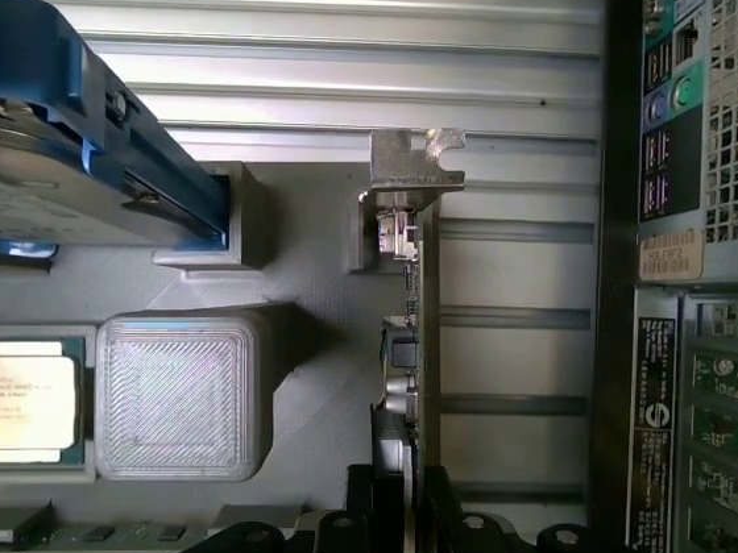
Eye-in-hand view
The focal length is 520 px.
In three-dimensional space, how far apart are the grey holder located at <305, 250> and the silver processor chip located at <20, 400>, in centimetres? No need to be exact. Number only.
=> 13
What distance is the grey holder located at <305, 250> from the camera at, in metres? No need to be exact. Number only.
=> 0.23
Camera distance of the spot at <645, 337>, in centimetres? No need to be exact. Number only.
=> 22
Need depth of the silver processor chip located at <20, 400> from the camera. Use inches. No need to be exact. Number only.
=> 8
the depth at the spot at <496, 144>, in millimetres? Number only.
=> 241
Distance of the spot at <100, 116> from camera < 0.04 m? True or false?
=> false
